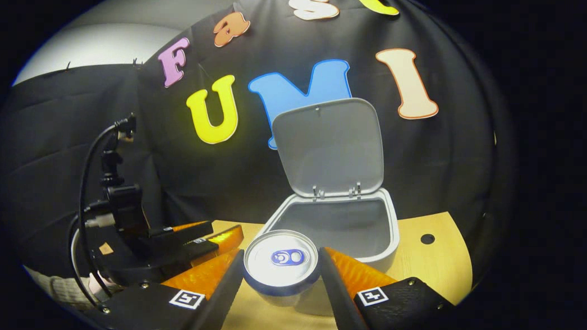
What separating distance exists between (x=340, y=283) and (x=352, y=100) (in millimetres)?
329

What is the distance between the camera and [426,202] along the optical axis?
2.144 ft

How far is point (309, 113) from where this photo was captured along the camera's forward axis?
1.145 feet

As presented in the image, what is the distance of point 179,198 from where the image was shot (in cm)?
101.2

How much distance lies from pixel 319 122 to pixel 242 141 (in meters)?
0.51

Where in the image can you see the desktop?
(432, 257)

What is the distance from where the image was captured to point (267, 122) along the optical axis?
718mm

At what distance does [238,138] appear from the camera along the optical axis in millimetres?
776

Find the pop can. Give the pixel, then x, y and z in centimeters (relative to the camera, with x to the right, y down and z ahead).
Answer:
(280, 260), at (-1.0, 8.6, 12.6)

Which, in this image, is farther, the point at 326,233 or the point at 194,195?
the point at 194,195

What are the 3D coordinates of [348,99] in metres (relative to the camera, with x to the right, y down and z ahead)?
(0.106, -0.143, 0.316)

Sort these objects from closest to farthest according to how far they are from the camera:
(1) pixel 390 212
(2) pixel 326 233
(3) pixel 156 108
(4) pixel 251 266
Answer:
(4) pixel 251 266
(1) pixel 390 212
(2) pixel 326 233
(3) pixel 156 108

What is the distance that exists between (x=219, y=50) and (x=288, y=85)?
0.44m

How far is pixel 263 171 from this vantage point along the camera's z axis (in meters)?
0.80

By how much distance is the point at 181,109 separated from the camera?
0.81 meters

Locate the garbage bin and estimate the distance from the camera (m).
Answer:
(345, 237), 0.447 m

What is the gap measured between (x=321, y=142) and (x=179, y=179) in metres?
0.97

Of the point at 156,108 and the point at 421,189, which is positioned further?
the point at 156,108

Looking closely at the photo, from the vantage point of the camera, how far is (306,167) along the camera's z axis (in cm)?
41.2

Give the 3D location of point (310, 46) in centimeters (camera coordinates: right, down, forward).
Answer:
(7.3, -52.7, 56.4)
